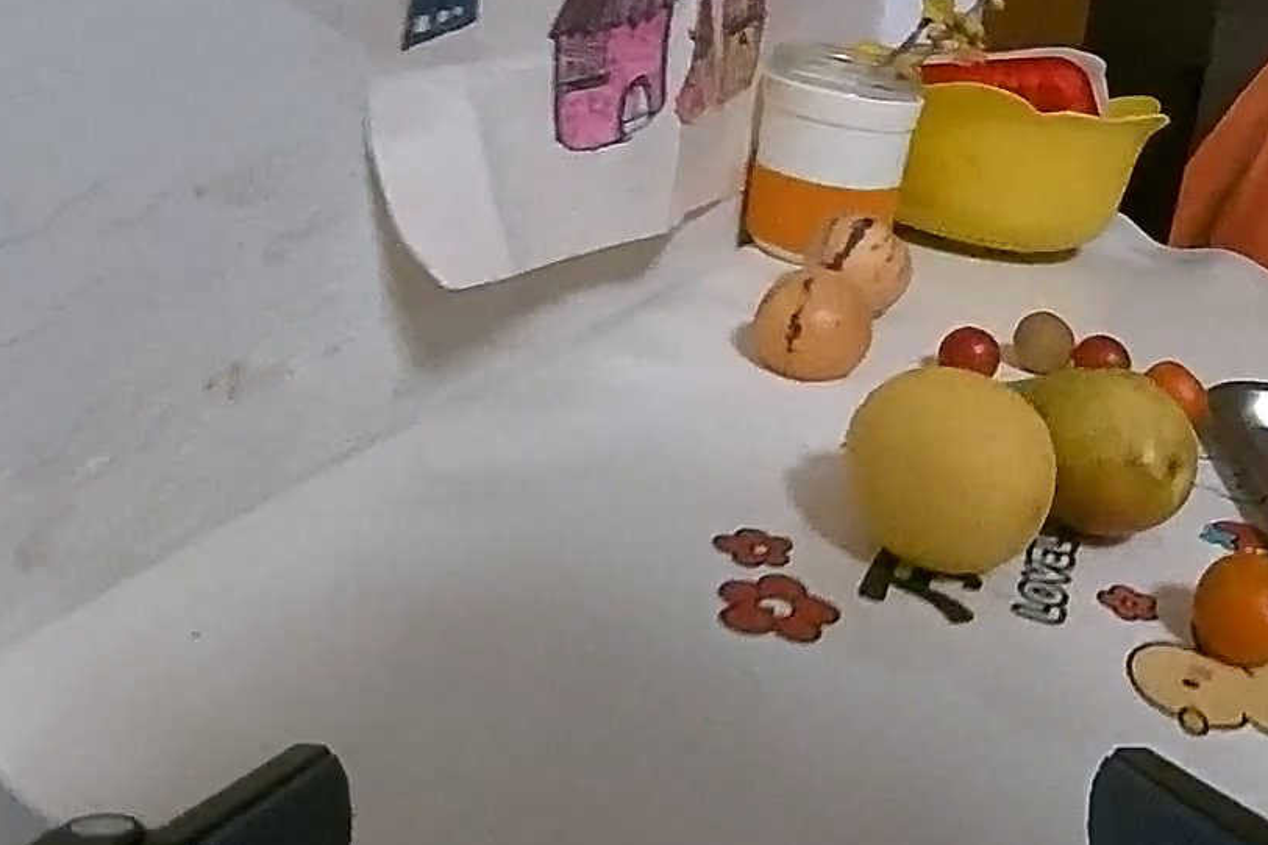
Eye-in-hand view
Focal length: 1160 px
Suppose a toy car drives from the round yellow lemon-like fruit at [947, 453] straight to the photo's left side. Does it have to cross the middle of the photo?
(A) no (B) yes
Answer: (B)
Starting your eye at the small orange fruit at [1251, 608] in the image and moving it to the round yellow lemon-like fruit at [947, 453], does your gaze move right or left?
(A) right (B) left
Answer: (B)
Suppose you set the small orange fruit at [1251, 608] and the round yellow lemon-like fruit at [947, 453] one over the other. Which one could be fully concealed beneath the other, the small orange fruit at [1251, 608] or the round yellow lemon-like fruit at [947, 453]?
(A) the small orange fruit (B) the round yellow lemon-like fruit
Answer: (A)
